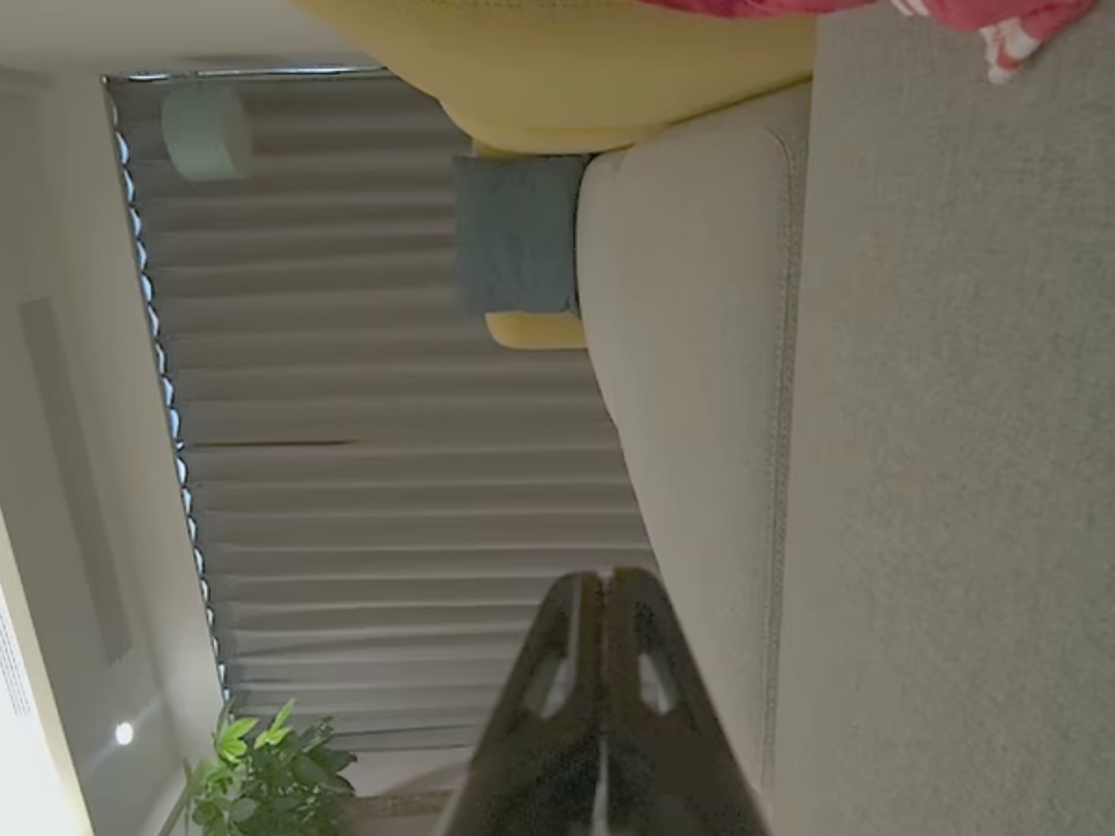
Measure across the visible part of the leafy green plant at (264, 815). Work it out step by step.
True span: about 64.7 cm
Endpoints: (184, 822), (355, 808)
Apparent span = sqrt((355 - 184)^2 + (822 - 808)^2) = 172 px
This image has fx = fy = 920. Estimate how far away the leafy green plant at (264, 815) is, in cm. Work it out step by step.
Depth = focal length * true span / apparent span = 920 * 64.7 / 172 = 346.1 cm
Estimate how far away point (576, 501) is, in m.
4.13
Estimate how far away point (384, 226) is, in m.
3.70
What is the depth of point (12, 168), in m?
3.35
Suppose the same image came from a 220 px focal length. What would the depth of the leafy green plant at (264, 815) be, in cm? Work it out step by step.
Depth = focal length * true span / apparent span = 220 * 64.7 / 172 = 82.8 cm
